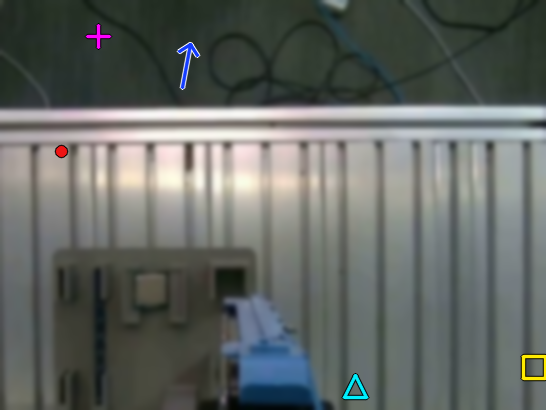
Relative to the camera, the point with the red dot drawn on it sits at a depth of 480 mm.
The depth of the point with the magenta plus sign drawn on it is 1323 mm.
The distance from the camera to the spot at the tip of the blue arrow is 1352 mm.
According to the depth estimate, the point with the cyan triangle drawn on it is 497 mm from the camera.
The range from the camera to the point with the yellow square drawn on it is 521 mm.
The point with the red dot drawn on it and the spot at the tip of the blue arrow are 957 mm apart.
